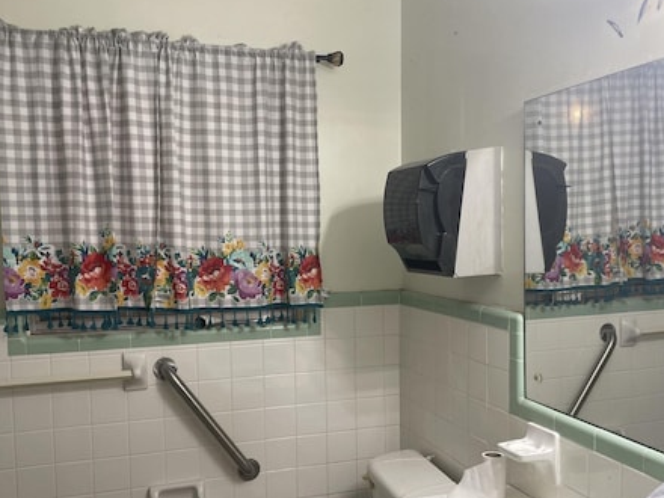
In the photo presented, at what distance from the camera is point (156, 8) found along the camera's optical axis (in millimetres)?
2224

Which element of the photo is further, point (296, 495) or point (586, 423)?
point (296, 495)

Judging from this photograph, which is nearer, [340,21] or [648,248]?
[648,248]

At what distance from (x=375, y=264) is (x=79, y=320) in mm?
997

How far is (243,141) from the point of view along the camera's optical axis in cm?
229

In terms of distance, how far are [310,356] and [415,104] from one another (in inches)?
36.3

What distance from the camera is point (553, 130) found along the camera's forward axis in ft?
5.47

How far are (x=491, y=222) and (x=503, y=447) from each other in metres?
0.59

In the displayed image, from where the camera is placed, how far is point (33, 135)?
2096mm

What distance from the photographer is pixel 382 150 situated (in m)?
2.48

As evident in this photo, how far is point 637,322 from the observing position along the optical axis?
1.40 m

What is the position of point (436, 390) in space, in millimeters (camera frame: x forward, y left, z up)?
(2210, -334, -450)

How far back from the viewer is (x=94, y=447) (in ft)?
7.16

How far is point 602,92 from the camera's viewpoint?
59.6 inches

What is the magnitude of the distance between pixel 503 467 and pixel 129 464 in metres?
1.19

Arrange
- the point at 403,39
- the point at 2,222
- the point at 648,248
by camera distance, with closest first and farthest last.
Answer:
the point at 648,248 → the point at 2,222 → the point at 403,39

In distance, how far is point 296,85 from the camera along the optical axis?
2335mm

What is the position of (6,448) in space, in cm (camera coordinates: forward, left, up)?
(210, 98, -61)

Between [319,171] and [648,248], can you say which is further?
[319,171]

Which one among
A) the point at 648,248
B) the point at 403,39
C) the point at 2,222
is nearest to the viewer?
the point at 648,248

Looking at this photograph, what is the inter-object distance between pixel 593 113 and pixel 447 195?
434mm

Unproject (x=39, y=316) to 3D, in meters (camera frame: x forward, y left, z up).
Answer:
(2.11, 0.88, -0.20)

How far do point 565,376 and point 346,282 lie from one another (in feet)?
3.26
